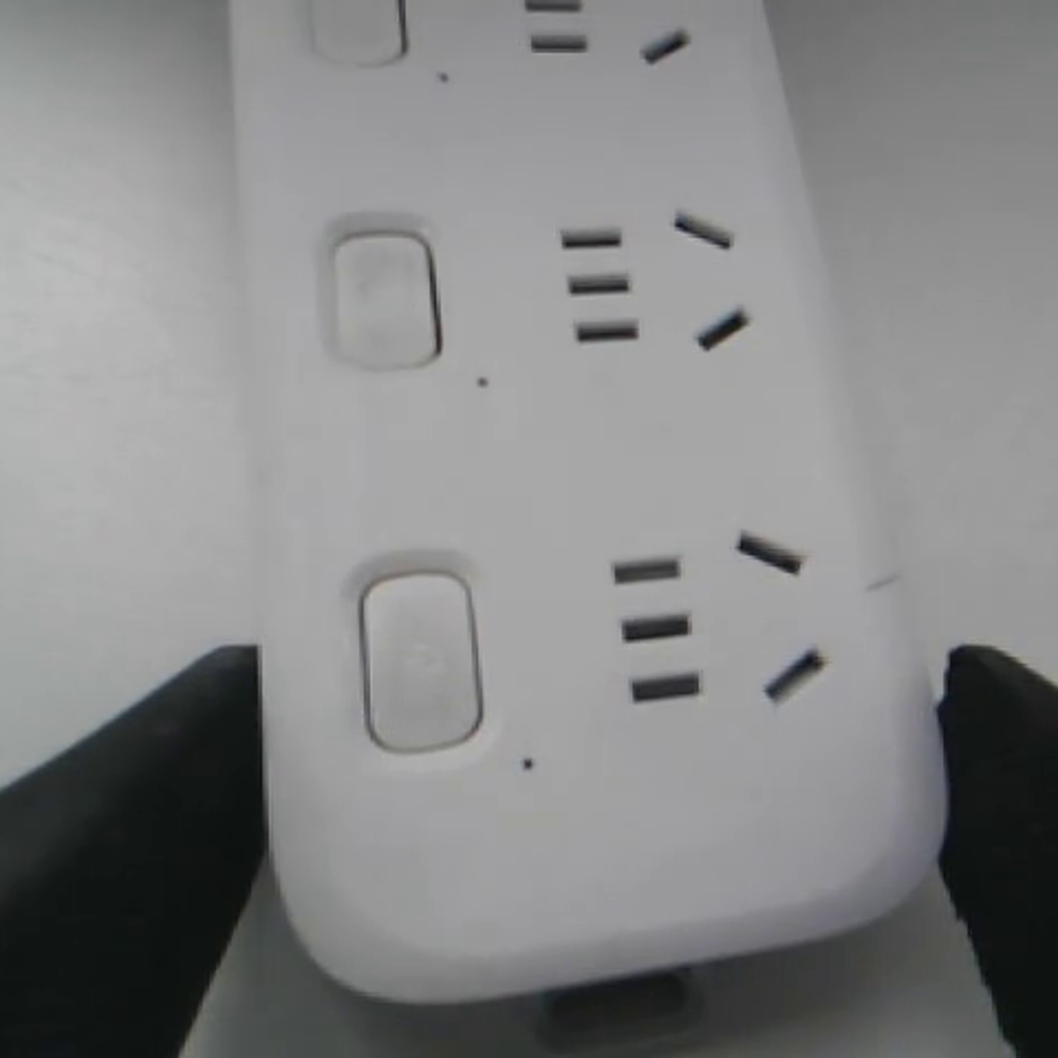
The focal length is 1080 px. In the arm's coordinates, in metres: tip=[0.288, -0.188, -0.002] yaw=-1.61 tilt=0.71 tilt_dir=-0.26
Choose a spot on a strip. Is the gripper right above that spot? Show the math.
Strip: at (585, 441)
Spot straight below the gripper: (615, 769)
Gap right in the picture ≈ -0.006 m
Gap up in the picture ≈ 0.034 m
Picture right, in the arm's axes = (cos(yaw), sin(yaw)) = (cos(-1.61), sin(-1.61)) = (-0.039, -0.999)
Picture up, in the arm's axes = (-sin(yaw), cos(yaw)) = (0.999, -0.039)
Move = gap right × picture right + gap up × picture up = -0.006 × (-0.039, -0.999) + 0.034 × (0.999, -0.039) = (0.034, 0.005) m
New position = tip + move = (0.288, -0.188) + (0.034, 0.005) = (0.322, -0.183) m
Length of the move = √(0.034² + 0.005²) = 0.034 m
Lined up (within 0.02 m)? 0.034 ≥ 0.02, so no
